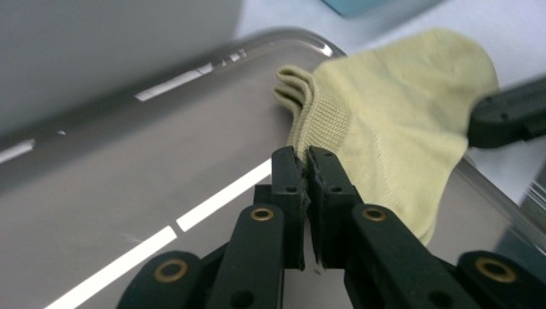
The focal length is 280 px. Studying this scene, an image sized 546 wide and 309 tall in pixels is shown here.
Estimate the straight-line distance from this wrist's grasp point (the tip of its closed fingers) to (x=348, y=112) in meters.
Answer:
0.040

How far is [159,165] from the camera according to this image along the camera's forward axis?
122 millimetres

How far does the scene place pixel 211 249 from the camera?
0.360 ft

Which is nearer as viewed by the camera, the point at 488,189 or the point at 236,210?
the point at 236,210

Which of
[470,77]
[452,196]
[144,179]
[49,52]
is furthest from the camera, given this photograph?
[470,77]

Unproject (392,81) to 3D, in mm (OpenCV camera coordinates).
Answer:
(70, -43, 165)

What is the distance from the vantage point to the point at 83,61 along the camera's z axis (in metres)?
0.106

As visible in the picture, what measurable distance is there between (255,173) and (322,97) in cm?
4.6

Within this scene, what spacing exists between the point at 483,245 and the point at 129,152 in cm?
17.2

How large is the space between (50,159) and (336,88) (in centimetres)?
13.3

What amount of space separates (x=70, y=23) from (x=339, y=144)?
0.108 meters

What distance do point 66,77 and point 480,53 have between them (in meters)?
0.239

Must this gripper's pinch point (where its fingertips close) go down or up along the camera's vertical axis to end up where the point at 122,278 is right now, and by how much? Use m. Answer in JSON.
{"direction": "down", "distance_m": 0.037}

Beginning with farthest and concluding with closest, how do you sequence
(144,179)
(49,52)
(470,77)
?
(470,77) > (144,179) > (49,52)

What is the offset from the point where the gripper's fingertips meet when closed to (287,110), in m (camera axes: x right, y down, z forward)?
(-0.002, -0.031, 0.037)

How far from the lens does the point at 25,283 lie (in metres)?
0.093

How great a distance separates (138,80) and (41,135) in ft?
0.150

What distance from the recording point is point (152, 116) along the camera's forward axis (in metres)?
0.133

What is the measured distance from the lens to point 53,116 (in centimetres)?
11.6

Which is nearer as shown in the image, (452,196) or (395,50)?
(452,196)

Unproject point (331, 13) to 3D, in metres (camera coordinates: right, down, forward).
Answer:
(0.043, -0.104, 0.205)

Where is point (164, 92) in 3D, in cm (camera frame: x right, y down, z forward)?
(-5.5, -3.1, 14.0)

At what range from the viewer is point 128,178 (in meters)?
0.116

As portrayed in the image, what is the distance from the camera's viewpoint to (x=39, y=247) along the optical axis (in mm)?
98

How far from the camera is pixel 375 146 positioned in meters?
0.126

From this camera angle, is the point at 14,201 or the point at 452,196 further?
the point at 452,196

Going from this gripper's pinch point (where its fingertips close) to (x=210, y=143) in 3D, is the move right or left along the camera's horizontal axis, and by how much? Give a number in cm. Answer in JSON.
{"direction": "left", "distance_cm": 4.0}
